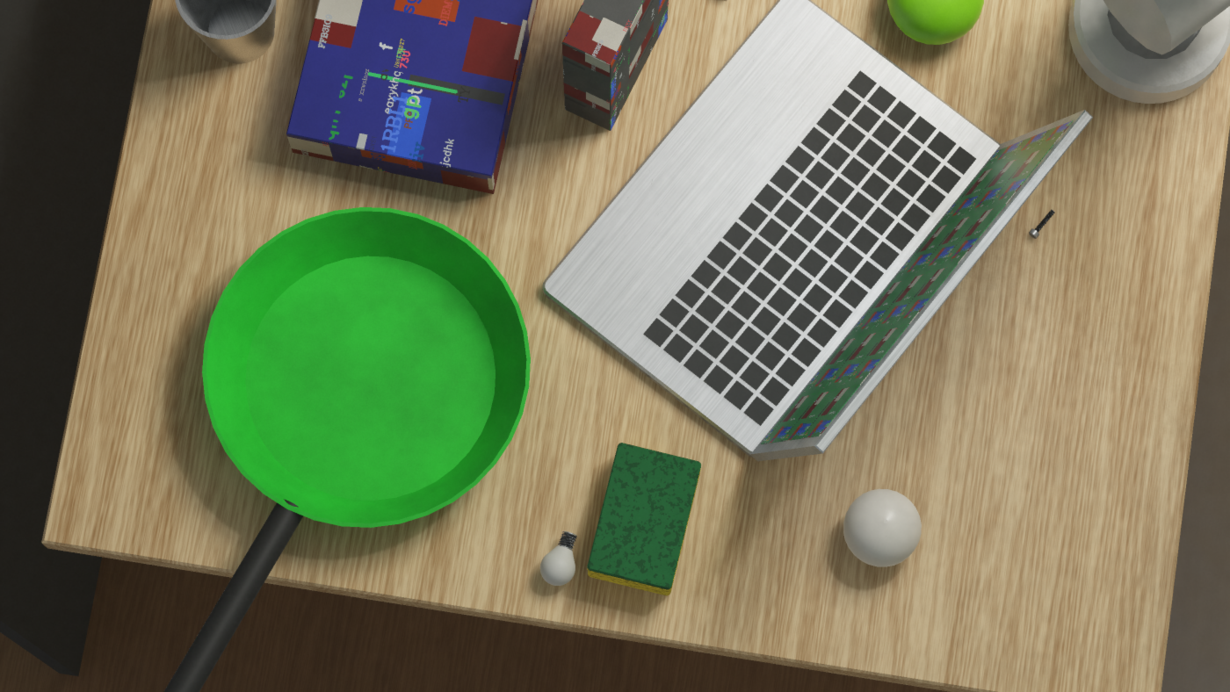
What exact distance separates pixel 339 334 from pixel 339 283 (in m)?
0.039

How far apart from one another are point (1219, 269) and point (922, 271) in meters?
0.599

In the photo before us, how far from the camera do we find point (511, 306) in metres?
2.313

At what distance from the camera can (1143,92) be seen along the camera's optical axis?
7.755 ft

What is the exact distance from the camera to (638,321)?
7.682ft

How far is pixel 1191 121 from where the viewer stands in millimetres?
2390

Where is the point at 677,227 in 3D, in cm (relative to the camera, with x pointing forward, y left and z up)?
(235.8, -4.7, 8.9)

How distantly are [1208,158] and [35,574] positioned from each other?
3.887 feet

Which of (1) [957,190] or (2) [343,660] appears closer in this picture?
(1) [957,190]

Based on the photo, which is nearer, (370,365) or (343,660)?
(370,365)

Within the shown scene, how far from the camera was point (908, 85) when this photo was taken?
2383mm

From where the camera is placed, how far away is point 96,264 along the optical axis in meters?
2.987

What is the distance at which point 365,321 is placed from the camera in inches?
92.48

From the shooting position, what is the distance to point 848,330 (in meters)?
2.341

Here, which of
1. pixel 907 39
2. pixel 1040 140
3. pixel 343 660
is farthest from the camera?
pixel 343 660

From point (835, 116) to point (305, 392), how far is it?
1.474ft

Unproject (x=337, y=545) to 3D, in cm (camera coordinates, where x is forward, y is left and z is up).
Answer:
(231.6, 20.4, -14.7)
